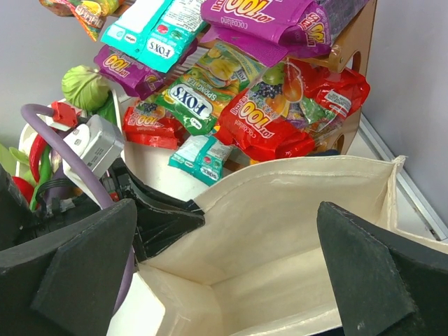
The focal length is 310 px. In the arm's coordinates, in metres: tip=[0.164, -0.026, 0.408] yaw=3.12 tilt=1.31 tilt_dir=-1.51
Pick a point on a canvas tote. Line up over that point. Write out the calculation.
Canvas tote: pixel (301, 203)
Spot straight below the gripper: (295, 276)
Offset right in the picture ≈ 0.026 m
Offset up in the picture ≈ 0.079 m
Picture right, in the arm's axes = (cos(yaw), sin(yaw)) = (cos(3.12), sin(3.12)) = (-1.000, 0.022)
Picture up, in the arm's axes = (-sin(yaw), cos(yaw)) = (-0.022, -1.000)
Move = offset right × picture right + offset up × picture up = 0.026 × (-1.000, 0.022) + 0.079 × (-0.022, -1.000) = (-0.028, -0.078) m
Goal = tip + move = (0.164, -0.026) + (-0.028, -0.078) = (0.136, -0.104) m
Length of the move = √((-0.028)² + (-0.078)²) = 0.083 m
Lined up before the move (within 0.02 m)? 0.083 ≥ 0.02, so no
